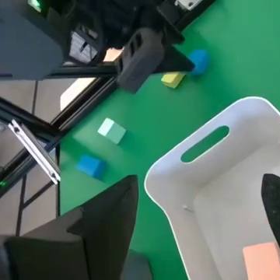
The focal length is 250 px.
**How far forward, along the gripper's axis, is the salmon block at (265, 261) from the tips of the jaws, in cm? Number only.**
5.5

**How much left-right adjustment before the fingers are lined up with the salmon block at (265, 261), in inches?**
right by 2.4

